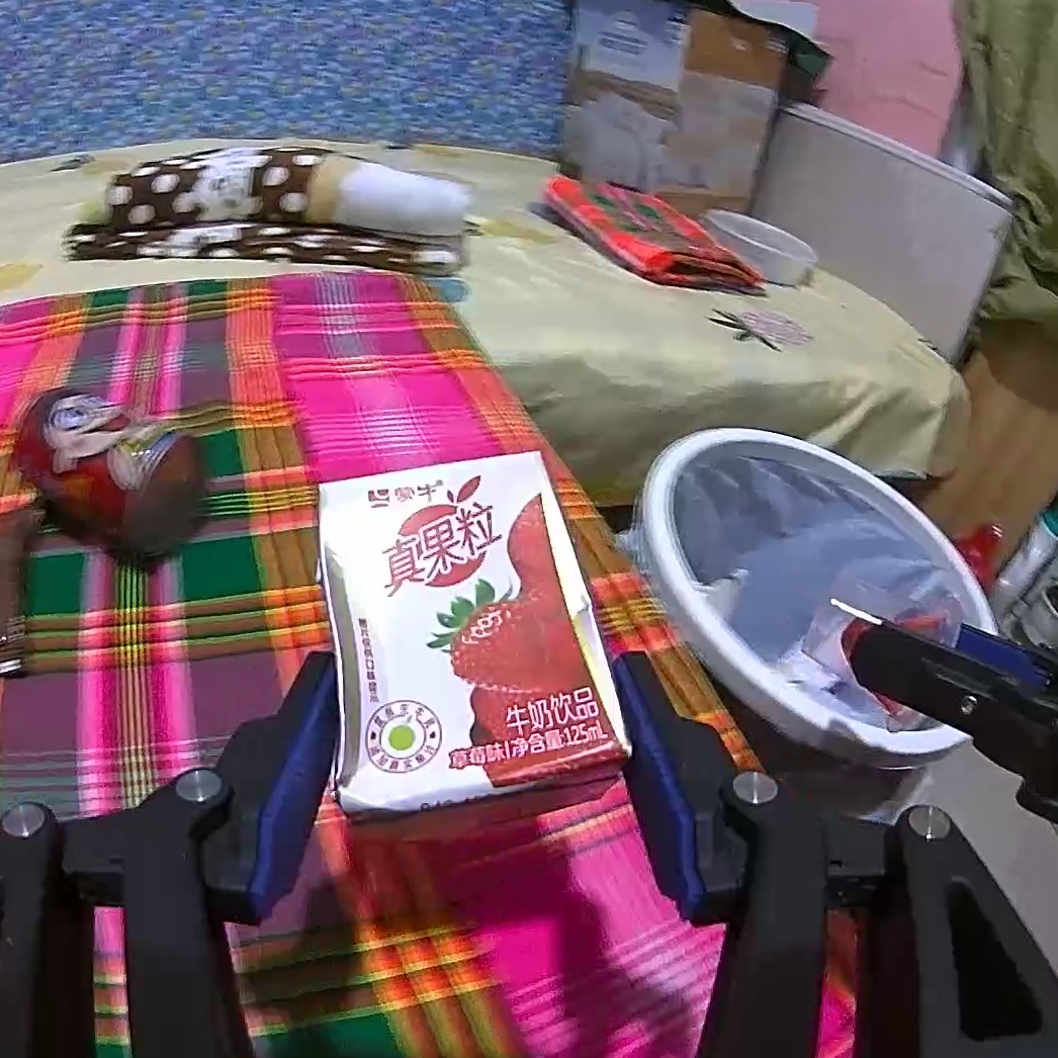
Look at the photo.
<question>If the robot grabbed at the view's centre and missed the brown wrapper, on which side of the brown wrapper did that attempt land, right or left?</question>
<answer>Right</answer>
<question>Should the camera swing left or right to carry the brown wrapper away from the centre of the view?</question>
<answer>Right</answer>
